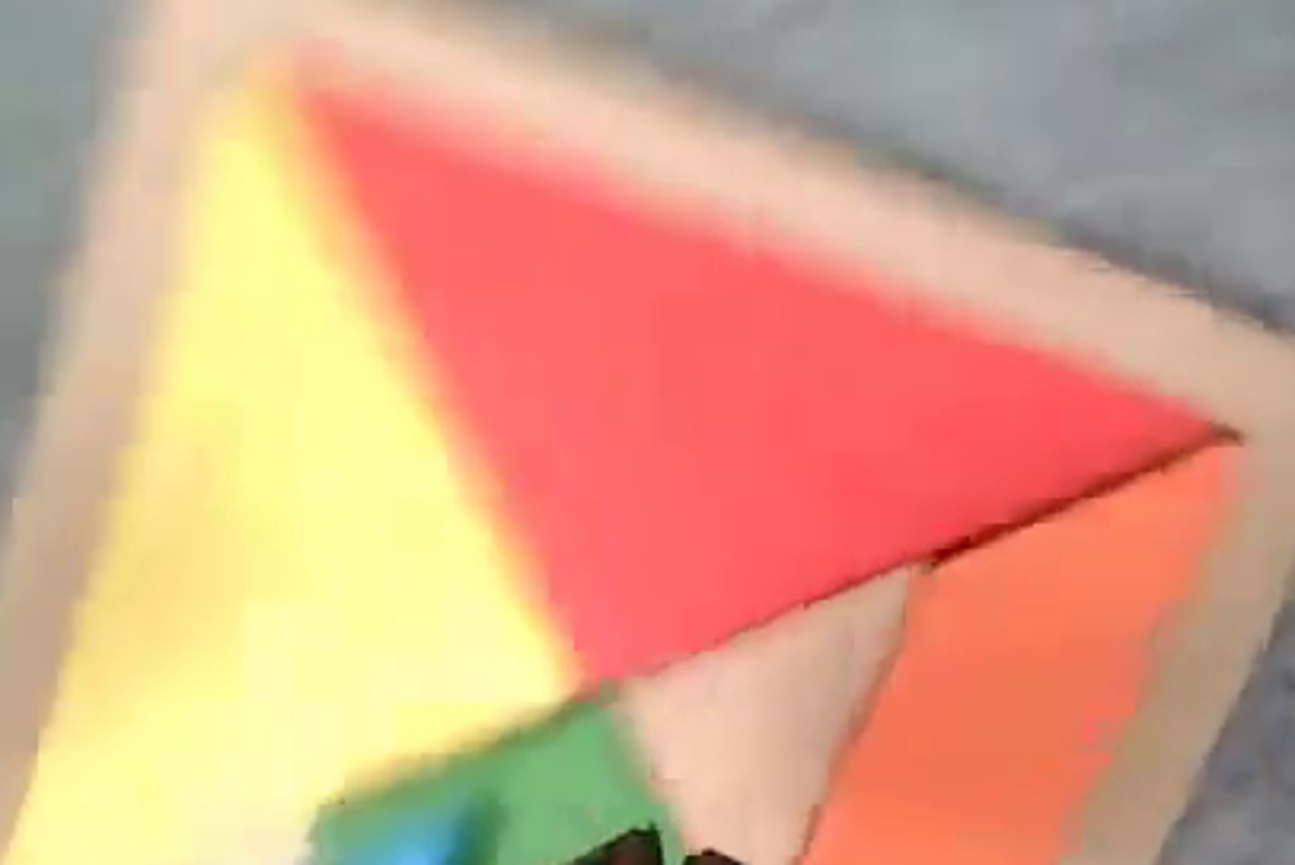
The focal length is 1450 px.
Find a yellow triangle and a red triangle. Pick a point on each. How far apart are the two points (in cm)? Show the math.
Yellow triangle: pixel (310, 617), depth ~ 14.8 cm
Red triangle: pixel (722, 429), depth ~ 14.2 cm
Difference across the image ~ 4.6 cm
Depth difference = 14.8 - 14.2 = 0.6 cm
Straight-line distance = sqrt(difference across the image**2 + depth difference**2) = sqrt(4.6**2 + 0.6**2) = 4.6 cm
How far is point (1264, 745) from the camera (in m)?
0.16
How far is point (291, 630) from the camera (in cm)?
14.8
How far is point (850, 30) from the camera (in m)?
0.14
